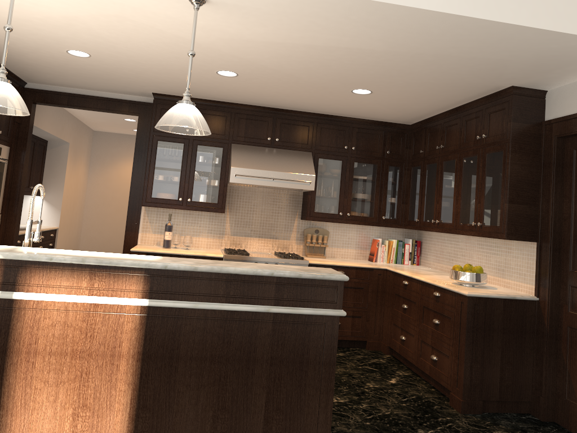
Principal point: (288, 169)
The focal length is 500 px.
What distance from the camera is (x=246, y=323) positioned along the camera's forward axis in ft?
8.40

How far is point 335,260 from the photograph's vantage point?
5.70 metres

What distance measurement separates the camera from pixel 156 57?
4158 millimetres

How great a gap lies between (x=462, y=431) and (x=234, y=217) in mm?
3288

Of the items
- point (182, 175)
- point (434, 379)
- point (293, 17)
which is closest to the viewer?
point (293, 17)

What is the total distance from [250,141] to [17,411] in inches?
147

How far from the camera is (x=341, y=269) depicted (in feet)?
17.8

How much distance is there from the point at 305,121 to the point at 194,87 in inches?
54.3

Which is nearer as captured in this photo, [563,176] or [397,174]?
[563,176]

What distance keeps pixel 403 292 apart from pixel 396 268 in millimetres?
429

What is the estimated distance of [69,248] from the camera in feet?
26.7

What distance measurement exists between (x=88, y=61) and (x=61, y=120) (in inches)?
112

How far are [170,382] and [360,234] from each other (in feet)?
13.0

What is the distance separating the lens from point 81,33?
3.71 m

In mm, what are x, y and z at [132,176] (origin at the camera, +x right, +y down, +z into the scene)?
(-1788, 77, 5690)

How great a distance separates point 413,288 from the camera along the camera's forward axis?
4.83 meters

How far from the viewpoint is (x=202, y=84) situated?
4.95 m

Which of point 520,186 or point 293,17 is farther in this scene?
point 520,186

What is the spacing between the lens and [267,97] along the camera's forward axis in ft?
17.2

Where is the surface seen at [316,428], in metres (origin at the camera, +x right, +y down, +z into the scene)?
(0.14, 1.34, 2.58)

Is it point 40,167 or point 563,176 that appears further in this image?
point 40,167

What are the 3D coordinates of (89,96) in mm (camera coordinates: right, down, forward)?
(-2259, -833, 5657)

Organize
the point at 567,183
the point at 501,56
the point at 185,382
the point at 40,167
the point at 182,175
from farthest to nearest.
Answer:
1. the point at 40,167
2. the point at 182,175
3. the point at 567,183
4. the point at 501,56
5. the point at 185,382
